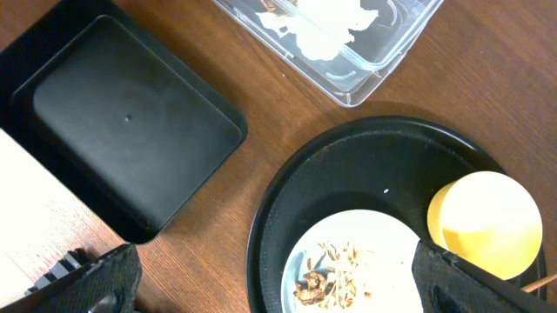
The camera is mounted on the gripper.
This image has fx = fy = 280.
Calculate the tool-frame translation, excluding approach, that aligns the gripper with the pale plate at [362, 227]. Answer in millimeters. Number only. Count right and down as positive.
102, 156
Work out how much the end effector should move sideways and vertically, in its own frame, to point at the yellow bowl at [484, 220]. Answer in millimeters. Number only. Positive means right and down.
259, 155
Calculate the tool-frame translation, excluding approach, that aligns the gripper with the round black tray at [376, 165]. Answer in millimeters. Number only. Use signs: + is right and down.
126, 98
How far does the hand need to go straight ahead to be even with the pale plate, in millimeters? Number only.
201
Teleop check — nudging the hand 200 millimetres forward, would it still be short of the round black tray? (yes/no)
yes
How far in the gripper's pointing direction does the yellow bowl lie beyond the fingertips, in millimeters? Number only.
212
